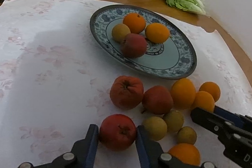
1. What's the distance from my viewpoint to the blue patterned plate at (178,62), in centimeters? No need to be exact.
Somewhere near 20 cm.
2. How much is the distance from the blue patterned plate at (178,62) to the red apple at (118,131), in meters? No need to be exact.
It's about 0.15 m.
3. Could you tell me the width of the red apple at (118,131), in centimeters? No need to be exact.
It's about 3 cm across.
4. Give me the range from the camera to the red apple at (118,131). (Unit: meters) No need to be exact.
Estimated at 0.11 m.
